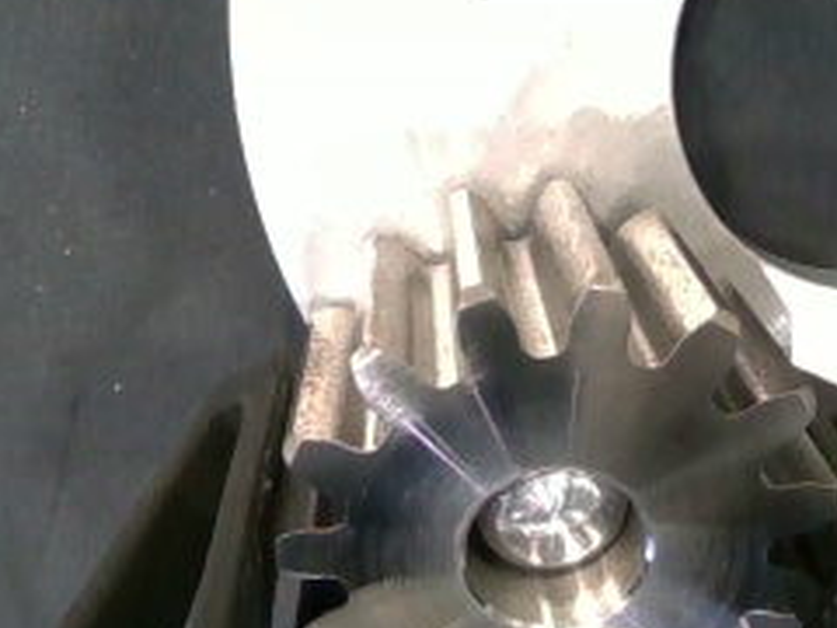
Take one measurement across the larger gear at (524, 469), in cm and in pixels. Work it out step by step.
Real size ≈ 4.8 cm
Edges: (287, 459), (831, 482)
Size in the image = √((831 − 287)² + (482 − 459)²) = 544 px
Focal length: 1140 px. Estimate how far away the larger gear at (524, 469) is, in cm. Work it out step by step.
Depth = focal length × real size / size in the image = 1140 × 4.8 / 544 = 10.1 cm
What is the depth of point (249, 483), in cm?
10.2
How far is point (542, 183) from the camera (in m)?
0.119
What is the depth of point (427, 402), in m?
0.098
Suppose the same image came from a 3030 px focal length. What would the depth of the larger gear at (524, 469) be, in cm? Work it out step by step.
Depth = focal length × real size / size in the image = 3030 × 4.8 / 544 = 26.7 cm
